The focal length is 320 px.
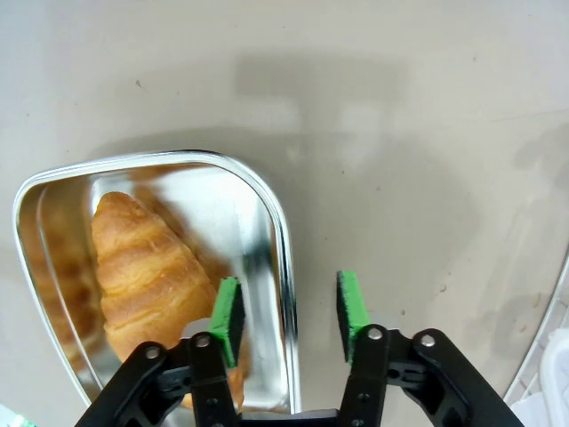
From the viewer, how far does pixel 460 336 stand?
0.175 metres

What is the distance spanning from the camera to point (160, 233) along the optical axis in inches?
5.76

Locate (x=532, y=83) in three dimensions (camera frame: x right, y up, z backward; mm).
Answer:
(132, 74, -124)

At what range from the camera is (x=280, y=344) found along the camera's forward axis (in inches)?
7.08

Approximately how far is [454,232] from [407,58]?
0.091 metres

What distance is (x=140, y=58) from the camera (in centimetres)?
13.6

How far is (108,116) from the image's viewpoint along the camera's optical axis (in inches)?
5.74

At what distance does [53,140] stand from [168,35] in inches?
3.62

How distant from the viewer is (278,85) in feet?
0.451

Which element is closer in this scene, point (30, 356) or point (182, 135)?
point (182, 135)

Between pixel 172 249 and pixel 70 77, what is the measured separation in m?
0.115

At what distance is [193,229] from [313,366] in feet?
0.362

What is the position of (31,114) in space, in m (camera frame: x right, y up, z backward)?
(-0.155, 0.066, -0.146)

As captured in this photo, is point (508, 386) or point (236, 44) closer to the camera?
point (236, 44)

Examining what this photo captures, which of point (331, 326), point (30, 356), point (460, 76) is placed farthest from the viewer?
point (30, 356)

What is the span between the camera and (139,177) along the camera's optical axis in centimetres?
15.4

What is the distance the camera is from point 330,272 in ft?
0.541

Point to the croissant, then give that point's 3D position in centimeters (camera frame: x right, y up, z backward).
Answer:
(147,275), at (-6.4, -2.5, -13.9)
